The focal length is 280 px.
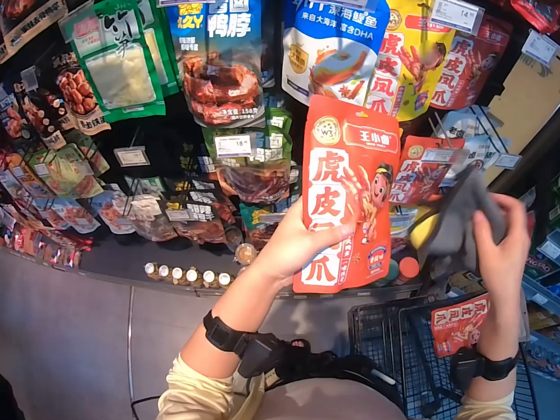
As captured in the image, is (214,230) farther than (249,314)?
Yes

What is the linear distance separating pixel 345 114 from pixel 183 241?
127.3cm

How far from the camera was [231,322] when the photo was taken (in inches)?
12.55

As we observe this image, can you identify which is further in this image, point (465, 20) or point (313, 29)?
point (313, 29)

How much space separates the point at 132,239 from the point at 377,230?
1.44 metres

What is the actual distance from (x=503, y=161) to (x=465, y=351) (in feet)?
1.47

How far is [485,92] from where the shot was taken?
695 mm

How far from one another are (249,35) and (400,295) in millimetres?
1463

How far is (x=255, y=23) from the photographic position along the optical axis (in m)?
0.34

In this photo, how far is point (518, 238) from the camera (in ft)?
0.75

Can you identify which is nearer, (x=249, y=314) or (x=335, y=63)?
(x=249, y=314)

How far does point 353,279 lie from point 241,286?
152 millimetres

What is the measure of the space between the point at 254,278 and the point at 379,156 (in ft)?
0.73

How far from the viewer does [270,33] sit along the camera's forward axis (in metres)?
0.46

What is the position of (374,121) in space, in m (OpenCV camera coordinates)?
(0.124, -0.120, 0.343)

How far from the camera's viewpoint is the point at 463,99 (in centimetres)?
48.3

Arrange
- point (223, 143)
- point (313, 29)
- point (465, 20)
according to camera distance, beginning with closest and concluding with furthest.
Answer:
point (465, 20) < point (313, 29) < point (223, 143)

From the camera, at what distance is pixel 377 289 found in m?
1.31

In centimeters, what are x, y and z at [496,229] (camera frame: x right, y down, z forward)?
(25.9, 2.9, 26.0)

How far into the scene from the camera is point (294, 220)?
326 mm

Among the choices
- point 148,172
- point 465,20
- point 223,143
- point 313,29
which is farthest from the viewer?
point 148,172

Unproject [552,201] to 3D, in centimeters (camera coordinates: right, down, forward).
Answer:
(74.2, -0.8, 48.5)

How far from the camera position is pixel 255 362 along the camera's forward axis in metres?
0.30
